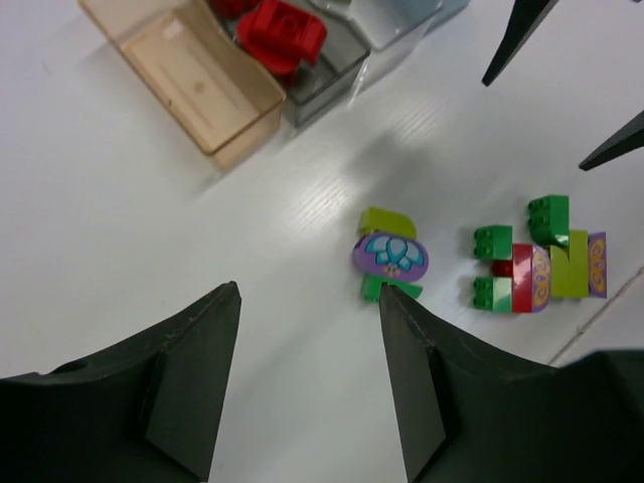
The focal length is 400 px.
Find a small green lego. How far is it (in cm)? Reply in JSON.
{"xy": [493, 297], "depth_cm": 35.3}
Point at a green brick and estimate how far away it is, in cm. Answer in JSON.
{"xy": [548, 221], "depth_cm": 36.8}
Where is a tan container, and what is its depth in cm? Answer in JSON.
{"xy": [219, 95], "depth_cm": 36.9}
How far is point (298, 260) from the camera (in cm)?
36.5
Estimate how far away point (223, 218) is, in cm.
36.1
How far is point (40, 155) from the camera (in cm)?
34.6
